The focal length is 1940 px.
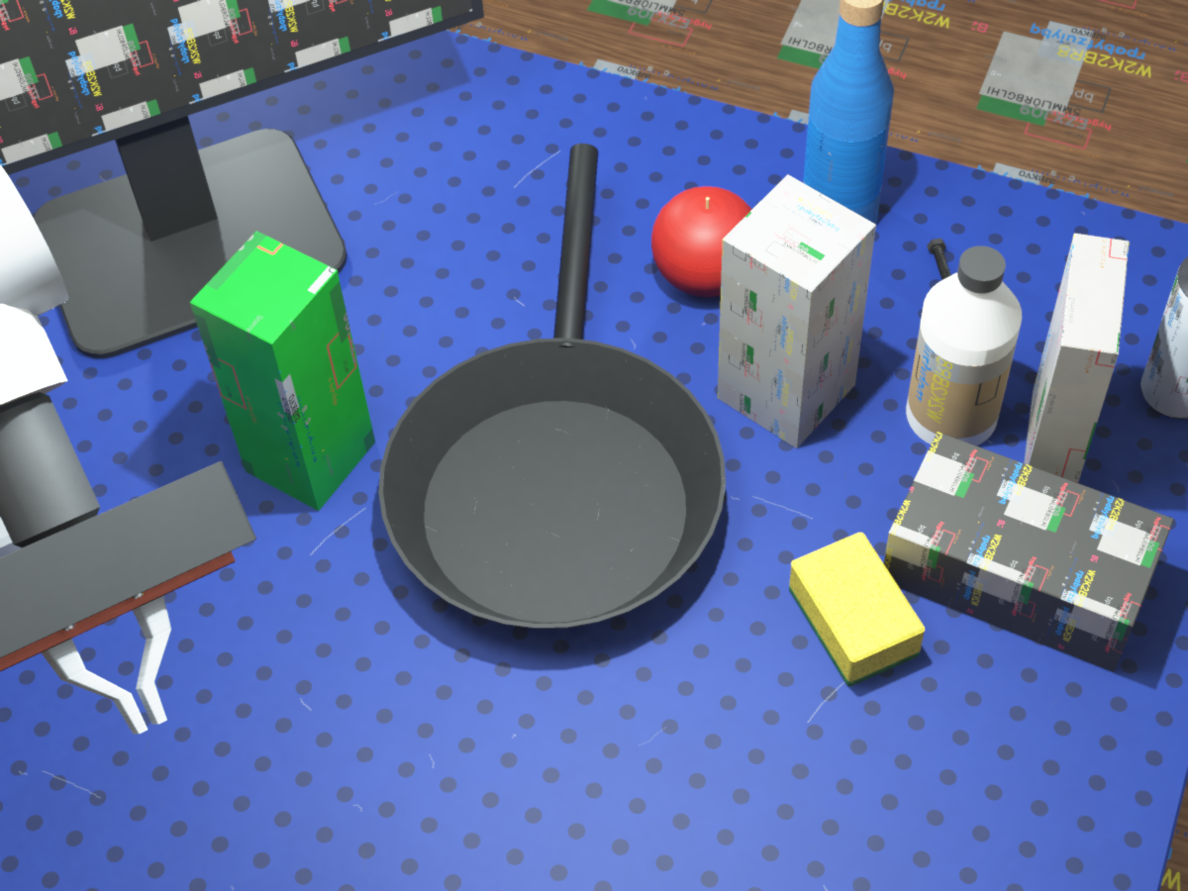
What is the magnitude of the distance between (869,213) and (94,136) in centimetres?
58.1

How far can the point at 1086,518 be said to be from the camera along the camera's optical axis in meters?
1.283

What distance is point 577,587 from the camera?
1.335m

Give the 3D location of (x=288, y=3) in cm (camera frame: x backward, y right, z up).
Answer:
(-137.9, -21.7, 31.5)

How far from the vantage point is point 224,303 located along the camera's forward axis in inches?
48.78

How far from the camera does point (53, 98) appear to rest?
135.7 centimetres

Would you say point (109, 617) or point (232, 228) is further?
point (232, 228)

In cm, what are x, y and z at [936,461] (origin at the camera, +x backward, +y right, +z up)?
(-131.2, 23.2, -1.1)

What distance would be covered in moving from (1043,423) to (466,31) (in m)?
1.452

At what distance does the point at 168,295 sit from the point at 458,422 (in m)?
0.261

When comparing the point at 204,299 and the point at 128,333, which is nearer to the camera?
the point at 204,299

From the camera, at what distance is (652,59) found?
251.8 centimetres

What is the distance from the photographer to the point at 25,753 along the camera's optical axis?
50.49 inches

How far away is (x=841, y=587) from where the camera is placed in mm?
1290

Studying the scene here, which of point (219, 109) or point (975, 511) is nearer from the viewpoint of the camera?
point (975, 511)

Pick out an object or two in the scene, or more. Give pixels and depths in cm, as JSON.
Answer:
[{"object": "box", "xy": [286, 368], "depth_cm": 125.0}]

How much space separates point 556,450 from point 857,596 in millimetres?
251

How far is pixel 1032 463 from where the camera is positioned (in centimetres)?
133.2
